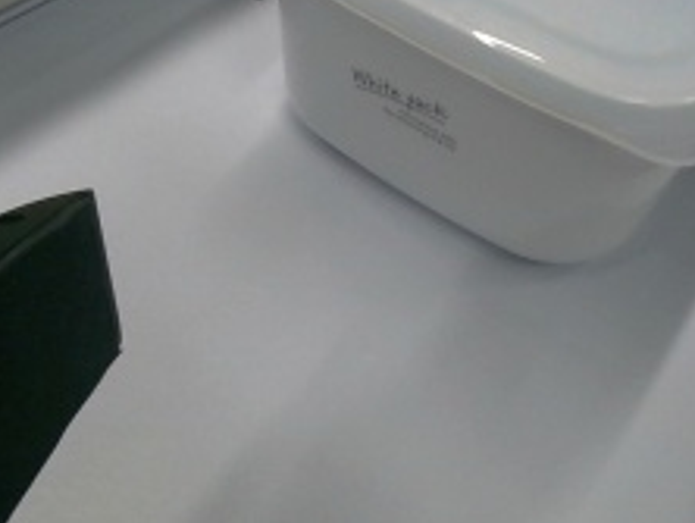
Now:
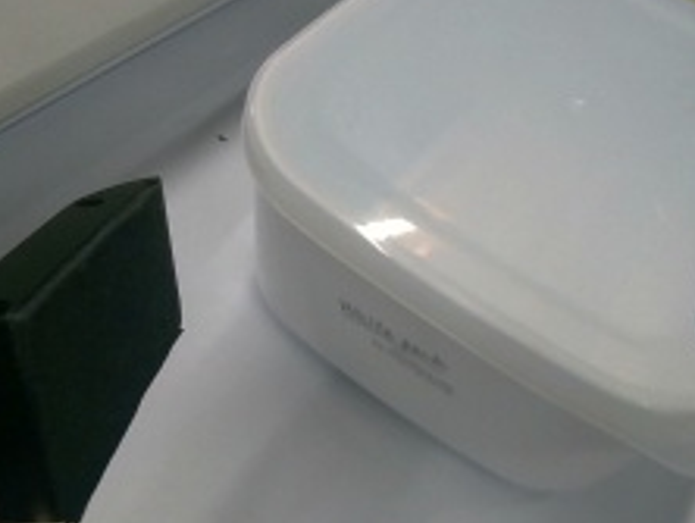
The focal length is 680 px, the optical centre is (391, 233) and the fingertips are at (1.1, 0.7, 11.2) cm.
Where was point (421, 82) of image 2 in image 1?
out of view
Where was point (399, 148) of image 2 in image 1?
out of view
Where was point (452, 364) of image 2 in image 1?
[451, 108]
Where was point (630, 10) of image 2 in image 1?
out of view
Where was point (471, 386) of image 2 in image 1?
[469, 129]
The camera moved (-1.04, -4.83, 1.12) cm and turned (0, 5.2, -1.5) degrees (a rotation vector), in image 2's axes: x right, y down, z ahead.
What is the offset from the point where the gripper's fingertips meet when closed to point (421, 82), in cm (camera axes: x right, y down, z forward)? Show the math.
In image 1: out of view, so can't triangulate
Estimated depth ≈ 13.1 cm
Right of the camera = (x - centre x) · depth / focal length = (421 - 391) · 13.1 / 680 = 0.6 cm
Down from the camera = (y - centre y) · depth / focal length = (82 - 233) · 13.1 / 680 = -2.9 cm
Offset = (right, down, depth) - fingertips = (0.6, -2.9, 13.1) - (1.1, 0.7, 11.2) = (-0.5, -3.6, 1.9) cm
Between the fingers? no
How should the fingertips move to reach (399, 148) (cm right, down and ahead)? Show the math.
In image 1: out of view, so can't triangulate
Estimated depth ≈ 11.8 cm
Right of the camera = (x - centre x) · depth / focal length = (399 - 391) · 11.8 / 680 = 0.1 cm
Down from the camera = (y - centre y) · depth / focal length = (148 - 233) · 11.8 / 680 = -1.5 cm
Offset = (right, down, depth) - fingertips = (0.1, -1.5, 11.8) - (1.1, 0.7, 11.2) = (-1.0, -2.2, 0.6) cm
Between the fingers? no
